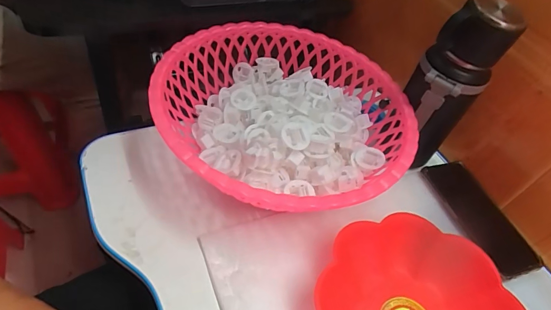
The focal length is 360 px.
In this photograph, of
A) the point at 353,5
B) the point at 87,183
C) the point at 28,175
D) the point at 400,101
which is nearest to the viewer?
the point at 87,183

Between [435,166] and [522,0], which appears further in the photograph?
[435,166]

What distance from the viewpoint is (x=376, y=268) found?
1.259 ft

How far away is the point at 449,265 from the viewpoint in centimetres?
38.9

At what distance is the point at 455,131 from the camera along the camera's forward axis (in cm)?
53.0

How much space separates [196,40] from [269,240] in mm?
267

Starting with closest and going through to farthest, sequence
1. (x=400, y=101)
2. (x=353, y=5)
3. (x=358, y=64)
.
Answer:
(x=400, y=101) < (x=358, y=64) < (x=353, y=5)

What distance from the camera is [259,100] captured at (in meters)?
0.48

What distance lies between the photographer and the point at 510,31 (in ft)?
1.24

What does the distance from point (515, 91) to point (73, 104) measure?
85.8 centimetres

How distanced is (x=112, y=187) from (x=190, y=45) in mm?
197

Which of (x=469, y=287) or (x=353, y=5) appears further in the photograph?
(x=353, y=5)

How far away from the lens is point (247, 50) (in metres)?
0.53

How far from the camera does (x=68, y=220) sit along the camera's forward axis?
3.332 feet

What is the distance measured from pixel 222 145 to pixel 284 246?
0.448ft

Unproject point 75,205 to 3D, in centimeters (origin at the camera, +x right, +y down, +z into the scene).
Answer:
(-57.1, 14.4, 103.5)

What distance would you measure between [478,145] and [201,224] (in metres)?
0.40

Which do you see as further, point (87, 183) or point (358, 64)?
point (358, 64)

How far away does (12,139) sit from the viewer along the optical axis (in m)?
0.87

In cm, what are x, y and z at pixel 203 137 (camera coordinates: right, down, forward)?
(-8.5, -2.1, 42.7)

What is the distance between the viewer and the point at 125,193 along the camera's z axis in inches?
16.28

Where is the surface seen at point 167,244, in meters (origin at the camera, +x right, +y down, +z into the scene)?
(-0.114, 0.095, 0.383)

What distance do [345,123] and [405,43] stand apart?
0.29 metres
